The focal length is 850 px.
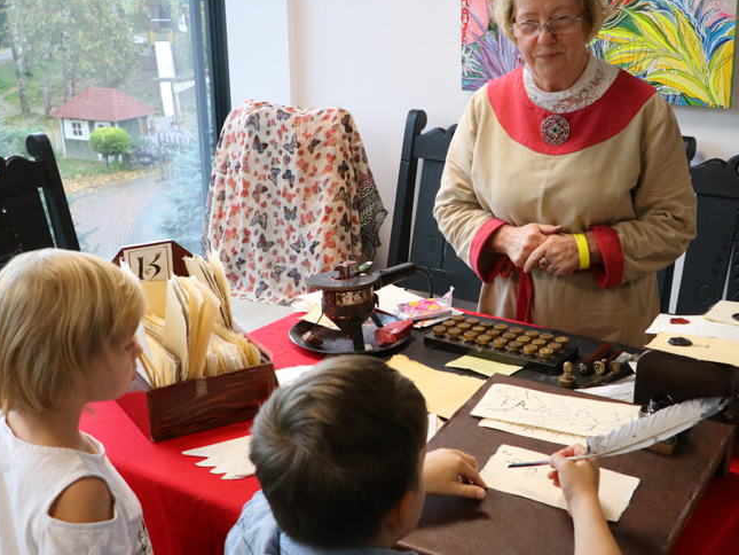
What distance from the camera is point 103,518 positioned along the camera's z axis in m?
1.12

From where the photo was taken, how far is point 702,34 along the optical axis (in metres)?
2.51

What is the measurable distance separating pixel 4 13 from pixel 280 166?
1.05m

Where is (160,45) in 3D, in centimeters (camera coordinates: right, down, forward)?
(-85, -95, 353)

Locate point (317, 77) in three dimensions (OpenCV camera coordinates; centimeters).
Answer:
(-21, -82, 353)

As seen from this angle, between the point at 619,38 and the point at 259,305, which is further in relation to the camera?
the point at 259,305

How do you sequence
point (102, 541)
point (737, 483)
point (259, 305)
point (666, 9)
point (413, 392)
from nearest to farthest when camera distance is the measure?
point (413, 392) < point (102, 541) < point (737, 483) < point (666, 9) < point (259, 305)

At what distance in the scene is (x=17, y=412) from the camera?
1.20 m

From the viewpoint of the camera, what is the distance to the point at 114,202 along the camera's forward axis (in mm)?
3423

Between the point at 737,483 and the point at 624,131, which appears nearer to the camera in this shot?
the point at 737,483

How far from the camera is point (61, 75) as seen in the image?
3.17m

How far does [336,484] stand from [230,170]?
2543 mm

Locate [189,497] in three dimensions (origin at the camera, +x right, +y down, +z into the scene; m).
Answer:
(-0.29, 0.35, 1.36)

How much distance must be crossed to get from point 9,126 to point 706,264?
238 cm

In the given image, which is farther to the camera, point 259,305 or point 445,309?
point 259,305

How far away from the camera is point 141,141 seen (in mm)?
3504

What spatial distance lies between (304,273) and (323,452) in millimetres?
2342

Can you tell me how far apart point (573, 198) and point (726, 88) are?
2.88 ft

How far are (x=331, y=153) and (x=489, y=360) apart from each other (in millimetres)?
1501

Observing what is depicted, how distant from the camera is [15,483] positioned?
1.14 meters

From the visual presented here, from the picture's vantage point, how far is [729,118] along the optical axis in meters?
2.56

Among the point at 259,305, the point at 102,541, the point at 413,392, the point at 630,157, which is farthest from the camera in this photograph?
the point at 259,305

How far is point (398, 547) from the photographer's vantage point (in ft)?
3.66
